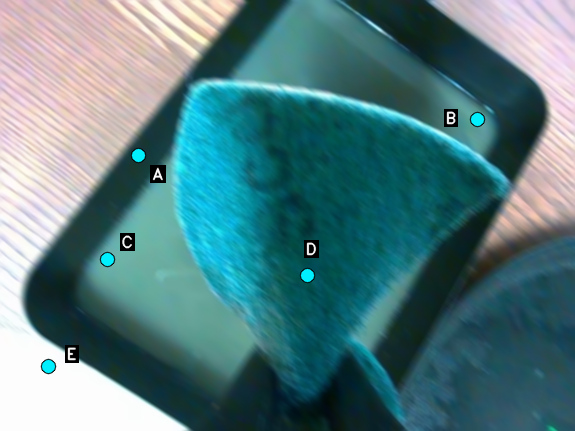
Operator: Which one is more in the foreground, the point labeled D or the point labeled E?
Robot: The point labeled D.
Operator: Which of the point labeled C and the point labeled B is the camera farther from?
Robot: The point labeled B.
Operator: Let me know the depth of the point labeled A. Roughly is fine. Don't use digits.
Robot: Twenty-one centimetres.
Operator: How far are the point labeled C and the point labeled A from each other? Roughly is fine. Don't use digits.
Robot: Six centimetres.
